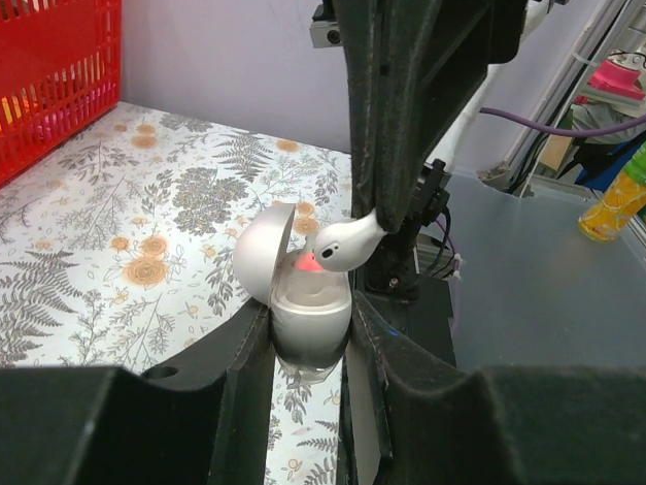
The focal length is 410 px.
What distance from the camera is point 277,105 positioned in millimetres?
752

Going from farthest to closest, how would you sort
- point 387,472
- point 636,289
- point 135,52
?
point 135,52, point 636,289, point 387,472

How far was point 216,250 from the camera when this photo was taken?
1.657 feet

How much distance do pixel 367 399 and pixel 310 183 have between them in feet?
1.927

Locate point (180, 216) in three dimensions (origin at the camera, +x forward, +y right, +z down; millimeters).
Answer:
(536, -190, -35)

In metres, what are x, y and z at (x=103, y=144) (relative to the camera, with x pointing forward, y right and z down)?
(0.615, -0.339, -0.150)

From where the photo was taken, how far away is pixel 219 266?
485mm

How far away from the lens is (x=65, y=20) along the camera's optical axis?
504mm

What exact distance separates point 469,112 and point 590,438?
0.457 metres

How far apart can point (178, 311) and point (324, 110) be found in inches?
18.92

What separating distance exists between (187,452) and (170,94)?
2.642 ft

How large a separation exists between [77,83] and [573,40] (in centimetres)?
75.8

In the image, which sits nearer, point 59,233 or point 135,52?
point 59,233

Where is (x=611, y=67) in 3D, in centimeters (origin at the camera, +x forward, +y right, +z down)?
(122.2, 86.6, -52.4)

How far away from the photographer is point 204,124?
72.2 centimetres

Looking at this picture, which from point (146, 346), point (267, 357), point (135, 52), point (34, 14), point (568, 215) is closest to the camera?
point (267, 357)

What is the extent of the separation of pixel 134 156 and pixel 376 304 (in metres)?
0.425

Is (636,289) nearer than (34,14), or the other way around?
(34,14)

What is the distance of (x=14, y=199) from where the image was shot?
49.3 centimetres

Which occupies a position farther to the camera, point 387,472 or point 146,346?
point 146,346

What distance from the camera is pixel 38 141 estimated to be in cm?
53.4

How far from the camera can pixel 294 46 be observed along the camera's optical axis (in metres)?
0.682

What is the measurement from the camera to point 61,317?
393 mm
